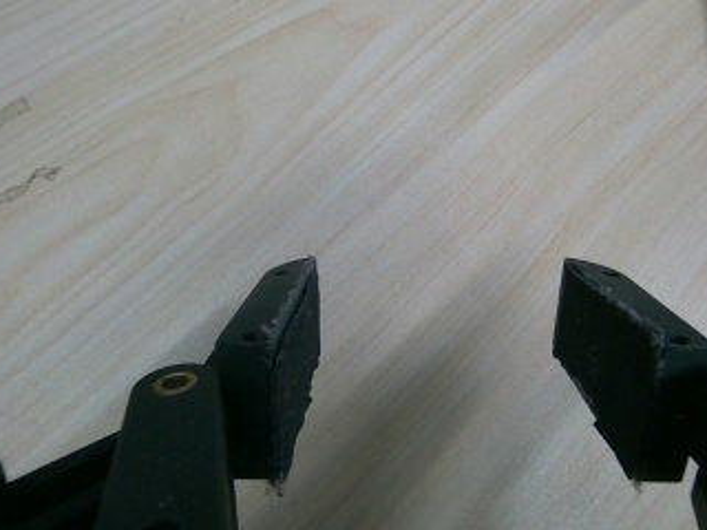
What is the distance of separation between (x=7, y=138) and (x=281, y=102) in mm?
82

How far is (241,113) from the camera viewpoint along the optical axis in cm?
15.7

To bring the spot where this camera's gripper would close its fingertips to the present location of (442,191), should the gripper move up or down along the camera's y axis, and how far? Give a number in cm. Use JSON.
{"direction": "up", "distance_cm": 3.1}

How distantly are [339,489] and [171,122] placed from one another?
4.70 inches

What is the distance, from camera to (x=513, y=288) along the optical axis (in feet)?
0.447

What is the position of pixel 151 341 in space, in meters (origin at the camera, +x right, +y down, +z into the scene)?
(-0.053, 0.020, 0.132)

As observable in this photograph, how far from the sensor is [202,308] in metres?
0.135

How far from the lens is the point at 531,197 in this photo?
14.6 cm

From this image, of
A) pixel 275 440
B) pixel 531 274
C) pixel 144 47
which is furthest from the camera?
pixel 144 47

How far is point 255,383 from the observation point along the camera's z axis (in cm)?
7.1

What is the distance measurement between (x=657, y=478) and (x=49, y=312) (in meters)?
0.145

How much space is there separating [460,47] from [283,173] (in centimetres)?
7.9

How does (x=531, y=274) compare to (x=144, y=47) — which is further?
(x=144, y=47)

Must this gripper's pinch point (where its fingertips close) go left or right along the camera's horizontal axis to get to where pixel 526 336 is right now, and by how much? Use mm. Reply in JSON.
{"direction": "right", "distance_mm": 29}

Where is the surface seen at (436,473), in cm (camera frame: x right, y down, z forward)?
(2.1, 5.3, 12.0)

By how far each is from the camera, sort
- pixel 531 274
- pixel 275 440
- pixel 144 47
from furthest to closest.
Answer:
1. pixel 144 47
2. pixel 531 274
3. pixel 275 440

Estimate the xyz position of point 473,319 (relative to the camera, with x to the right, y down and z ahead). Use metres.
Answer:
(0.034, 0.015, 0.133)

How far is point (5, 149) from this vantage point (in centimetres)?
15.3

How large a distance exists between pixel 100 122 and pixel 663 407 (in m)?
0.166

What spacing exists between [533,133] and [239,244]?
10.0 cm

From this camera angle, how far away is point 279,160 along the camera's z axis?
0.151m

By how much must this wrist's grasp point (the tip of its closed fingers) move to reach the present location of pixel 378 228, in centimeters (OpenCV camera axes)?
(-1.2, -1.8, 3.1)

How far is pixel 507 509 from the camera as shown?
0.116 meters

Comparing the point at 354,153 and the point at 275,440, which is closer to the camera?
the point at 275,440

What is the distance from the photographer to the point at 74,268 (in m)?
0.139

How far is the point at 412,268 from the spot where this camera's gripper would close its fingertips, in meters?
0.027

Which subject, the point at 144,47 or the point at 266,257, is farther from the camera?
the point at 144,47
